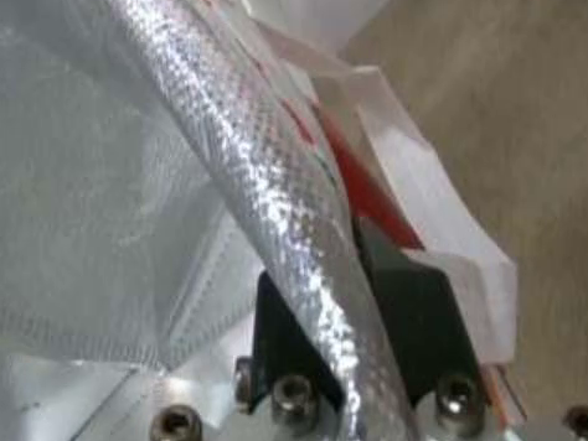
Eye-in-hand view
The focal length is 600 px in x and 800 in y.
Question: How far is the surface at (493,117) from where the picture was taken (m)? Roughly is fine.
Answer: 1.01m

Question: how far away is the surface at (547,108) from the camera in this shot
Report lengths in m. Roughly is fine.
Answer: 0.95m

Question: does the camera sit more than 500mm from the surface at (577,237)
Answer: yes

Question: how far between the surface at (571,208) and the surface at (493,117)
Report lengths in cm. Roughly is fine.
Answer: 24cm

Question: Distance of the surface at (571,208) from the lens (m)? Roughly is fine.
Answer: 0.80m

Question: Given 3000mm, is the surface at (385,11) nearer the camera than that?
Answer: yes

